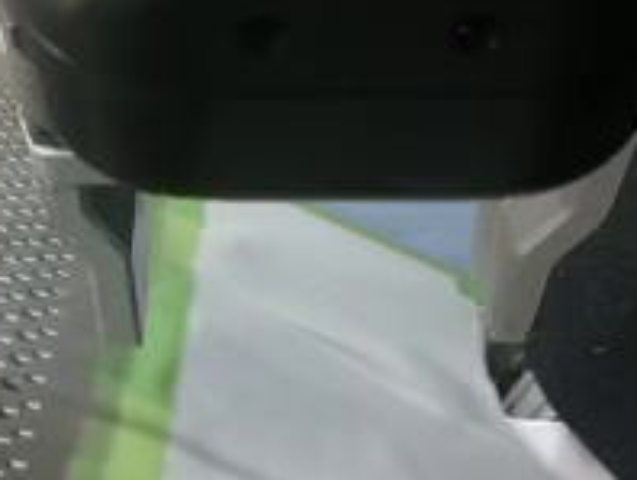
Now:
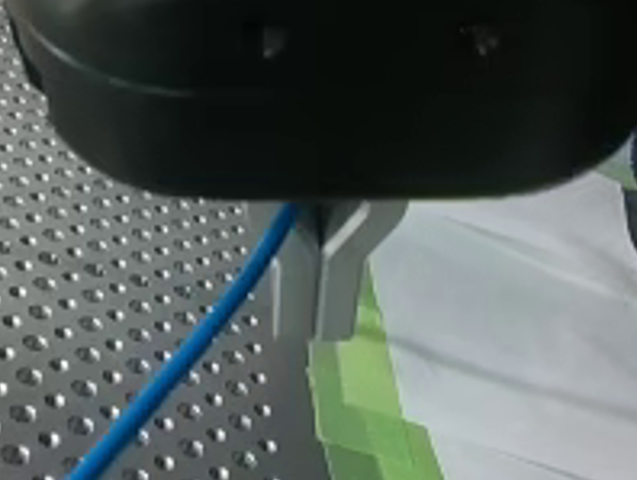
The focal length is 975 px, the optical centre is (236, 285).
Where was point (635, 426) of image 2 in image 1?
out of view
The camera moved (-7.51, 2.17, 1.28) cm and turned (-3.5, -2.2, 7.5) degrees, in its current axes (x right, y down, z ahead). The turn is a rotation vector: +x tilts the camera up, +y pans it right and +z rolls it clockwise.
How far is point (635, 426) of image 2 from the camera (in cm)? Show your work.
Match in image 1: out of view, so can't triangulate
Estimated depth: about 48.4 cm
